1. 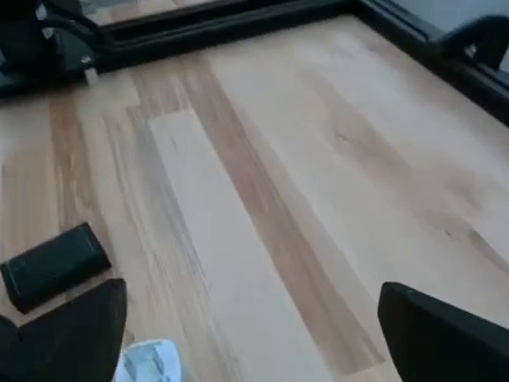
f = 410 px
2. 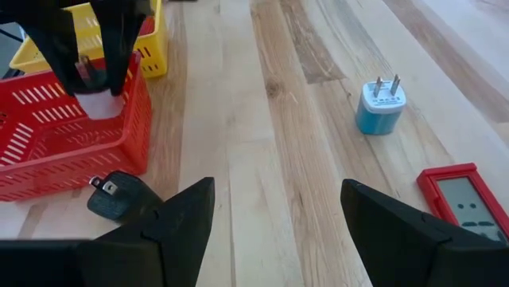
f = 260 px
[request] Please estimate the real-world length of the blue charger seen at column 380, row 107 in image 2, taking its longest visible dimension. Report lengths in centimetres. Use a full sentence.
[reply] At its longest, the blue charger seen at column 380, row 107 in image 2 measures roughly 4.5 centimetres.
